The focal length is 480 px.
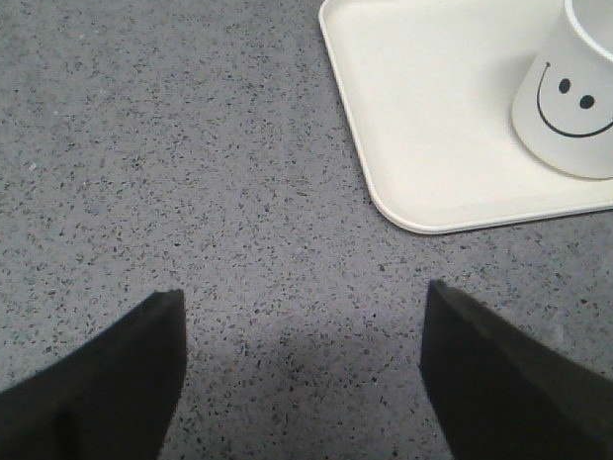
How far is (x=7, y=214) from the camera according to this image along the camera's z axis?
279 millimetres

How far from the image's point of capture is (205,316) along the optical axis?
255mm

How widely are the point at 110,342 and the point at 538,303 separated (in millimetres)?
242

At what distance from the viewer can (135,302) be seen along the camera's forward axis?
0.845 feet

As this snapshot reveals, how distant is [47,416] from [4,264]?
237mm

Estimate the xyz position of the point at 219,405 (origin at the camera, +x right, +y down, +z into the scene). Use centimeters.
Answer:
(-4.1, 8.3, 23.5)

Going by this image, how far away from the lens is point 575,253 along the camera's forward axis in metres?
0.283

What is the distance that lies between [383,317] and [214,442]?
10.2 centimetres

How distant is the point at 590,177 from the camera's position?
29.9cm

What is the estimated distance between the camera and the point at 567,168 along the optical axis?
0.976 feet

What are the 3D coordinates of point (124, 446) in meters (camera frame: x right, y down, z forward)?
(-0.031, 0.036, 0.084)

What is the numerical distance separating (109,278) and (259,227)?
85 mm

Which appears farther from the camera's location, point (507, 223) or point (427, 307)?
point (507, 223)

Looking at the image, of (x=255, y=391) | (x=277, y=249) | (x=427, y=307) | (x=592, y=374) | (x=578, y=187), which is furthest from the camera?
(x=578, y=187)

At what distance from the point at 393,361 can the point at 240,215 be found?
0.117m

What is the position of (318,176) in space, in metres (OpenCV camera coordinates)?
(0.008, -0.033, 0.301)

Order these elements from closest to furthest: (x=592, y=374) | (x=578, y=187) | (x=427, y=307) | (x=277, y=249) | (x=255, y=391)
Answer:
(x=592, y=374) < (x=427, y=307) < (x=255, y=391) < (x=277, y=249) < (x=578, y=187)

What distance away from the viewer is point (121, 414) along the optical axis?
8.3 centimetres

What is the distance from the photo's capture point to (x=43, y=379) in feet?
0.247

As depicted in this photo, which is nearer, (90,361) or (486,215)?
(90,361)

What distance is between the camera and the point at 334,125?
323 millimetres

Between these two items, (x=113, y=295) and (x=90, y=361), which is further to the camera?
(x=113, y=295)

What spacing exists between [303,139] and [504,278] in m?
0.148
